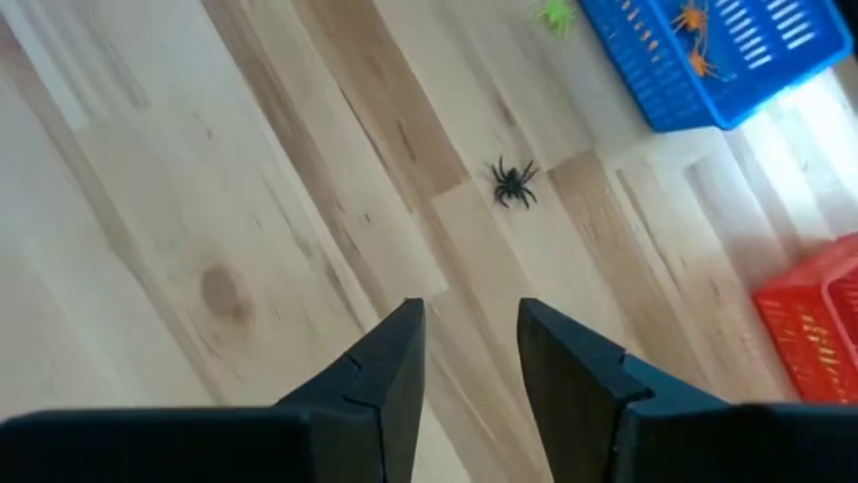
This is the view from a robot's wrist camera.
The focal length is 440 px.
how do i move the hand so it points straight at the blue basket at pixel (779, 39), left/right and up/down
A) 212 mm to the right, 80 mm up B) 212 mm to the left, 80 mm down C) 212 mm to the right, 80 mm down D) 212 mm to the left, 80 mm up
Answer: A
How far to go forward till I'm level with the red basket at pixel (806, 302)?
A) 132 mm B) 198 mm C) 88 mm D) 59 mm
Answer: A
does the gripper's pointing line pass within 20 mm of the black spider
A) Yes B) No
Answer: B
